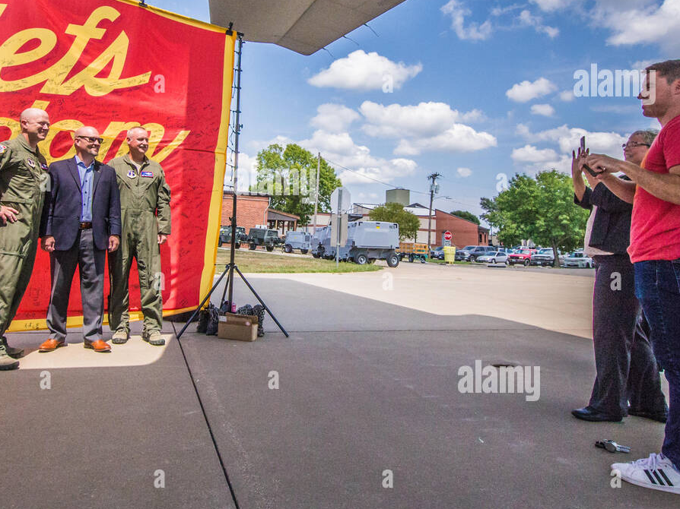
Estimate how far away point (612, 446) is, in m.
2.609
